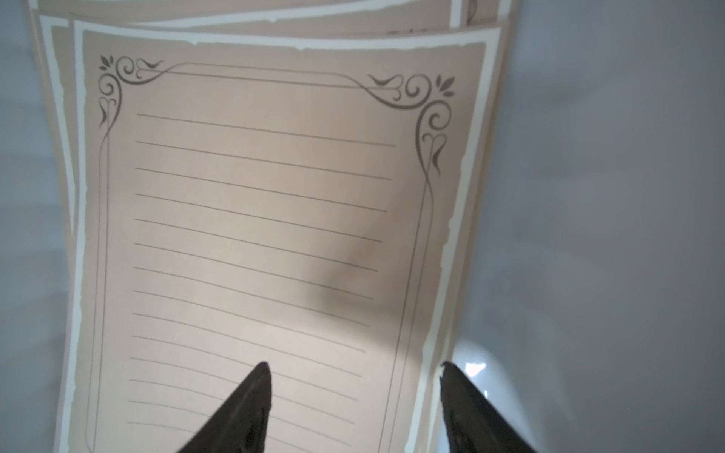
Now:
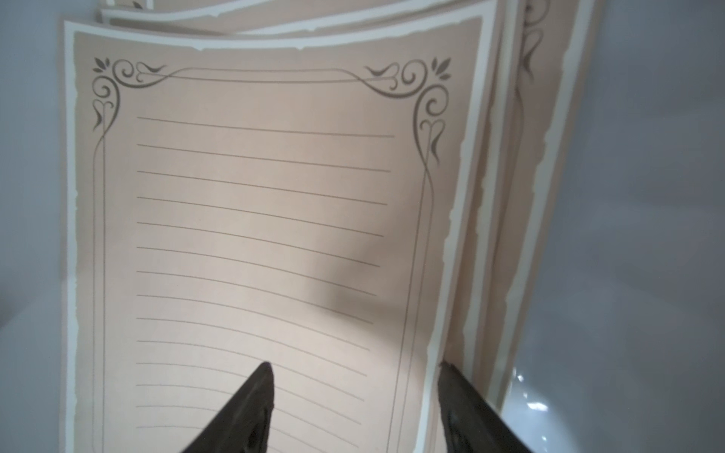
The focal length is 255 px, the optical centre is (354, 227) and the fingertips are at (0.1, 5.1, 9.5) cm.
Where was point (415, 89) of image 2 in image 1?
[418, 102]
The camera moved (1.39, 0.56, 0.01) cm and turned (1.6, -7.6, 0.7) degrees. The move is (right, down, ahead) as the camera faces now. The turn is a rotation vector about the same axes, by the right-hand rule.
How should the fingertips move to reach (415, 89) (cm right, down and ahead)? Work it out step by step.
In image 1: (418, 102)
Lens distortion: small
Corrected for the turn = (418, 102) rotated by (-1.6, 7.6, -0.7) degrees = (453, 105)
Disparity in x = 453 - 415 = 38 px
Pixels from centre = 453 - 354 = 99 px
Depth = (focal length * move right - pixels from centre * move ahead) / disparity = (255 * 1.39 - 99 * 0.01) / 38 = (354.45 - 0.99) / 38 = 353.46 / 38 = 9.3 cm
Right of the camera ≈ 2.2 cm
Down from the camera ≈ -4.7 cm
Offset = (right, down, depth) - fingertips = (2.2, -4.7, 9.3) - (0.1, 5.1, 9.5) = (2.1, -9.8, -0.2) cm
Between the fingers? no
